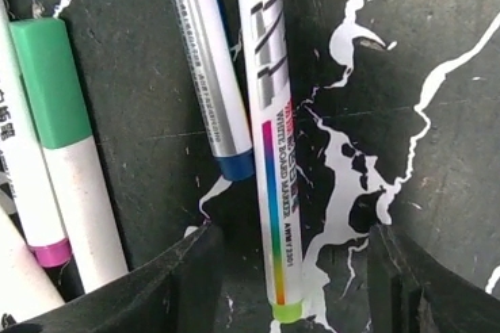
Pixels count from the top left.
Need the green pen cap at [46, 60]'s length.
30 mm
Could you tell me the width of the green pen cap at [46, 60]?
12 mm
